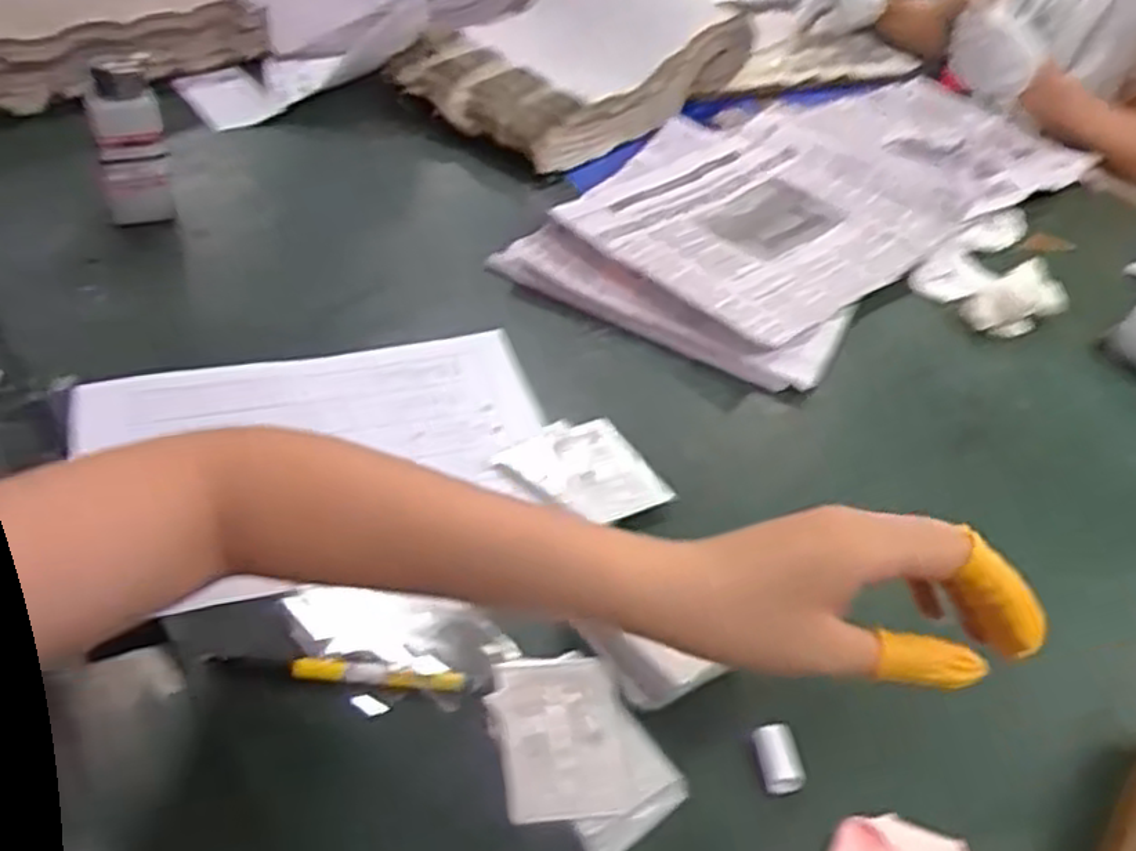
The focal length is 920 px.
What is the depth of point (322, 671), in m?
0.471
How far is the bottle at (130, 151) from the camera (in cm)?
74.0
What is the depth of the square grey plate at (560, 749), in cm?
45.6
